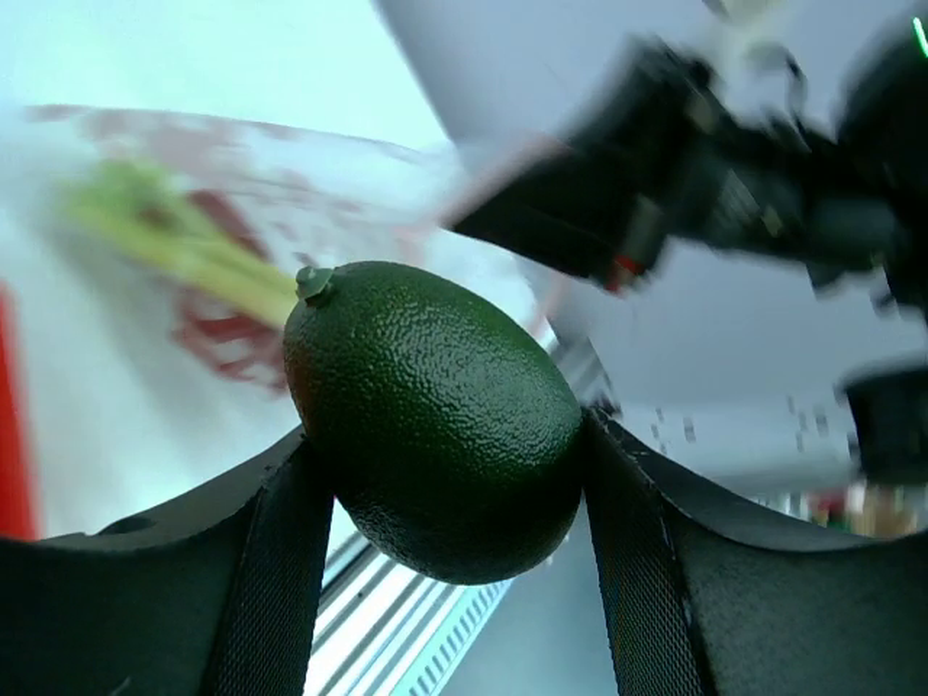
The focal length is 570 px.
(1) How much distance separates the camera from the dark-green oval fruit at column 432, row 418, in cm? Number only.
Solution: 10.5
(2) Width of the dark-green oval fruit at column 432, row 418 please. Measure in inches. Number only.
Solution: 2.1
